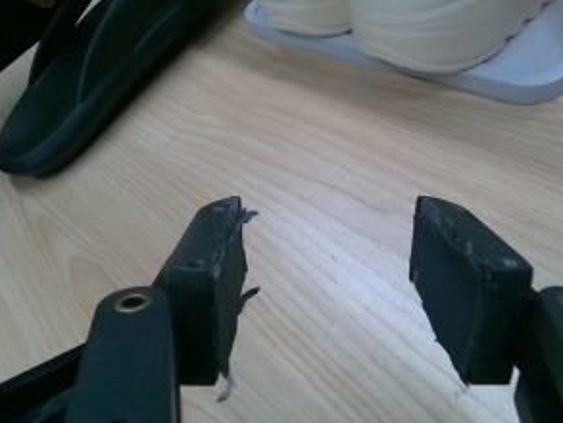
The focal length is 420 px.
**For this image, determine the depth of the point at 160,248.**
9.6 in

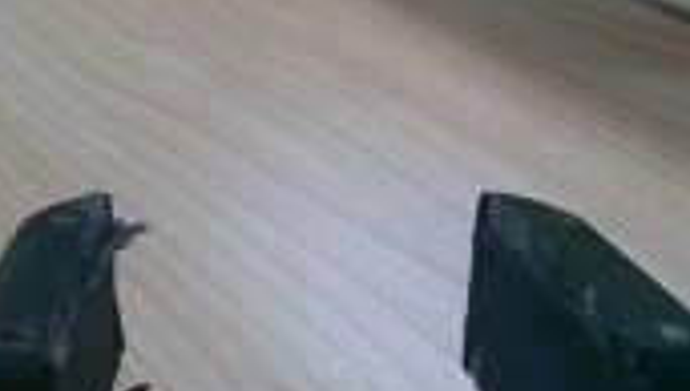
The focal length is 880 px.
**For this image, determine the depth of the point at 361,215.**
8.4 in

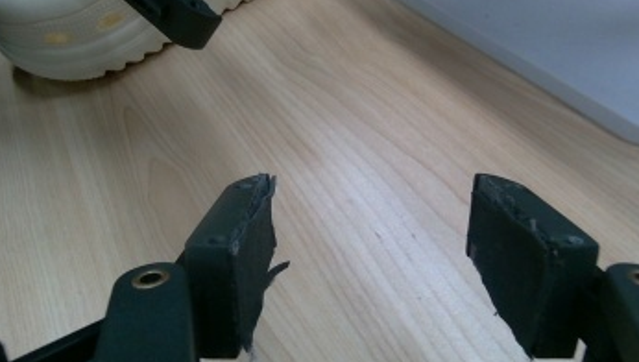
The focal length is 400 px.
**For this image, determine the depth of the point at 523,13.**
10.1 in

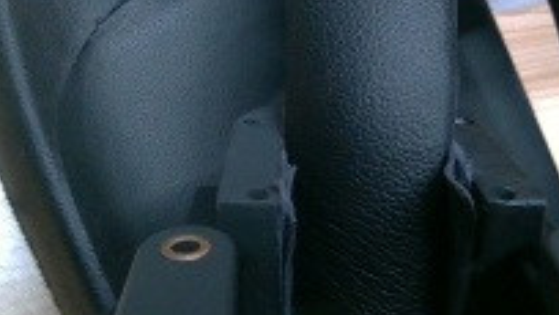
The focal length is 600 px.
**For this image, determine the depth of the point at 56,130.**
4.5 in

